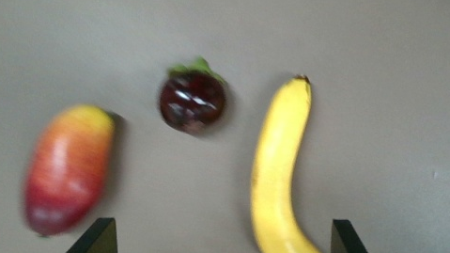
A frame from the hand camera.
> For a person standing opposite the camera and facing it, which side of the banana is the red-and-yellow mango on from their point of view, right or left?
Right
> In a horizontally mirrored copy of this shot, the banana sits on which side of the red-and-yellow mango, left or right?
Left
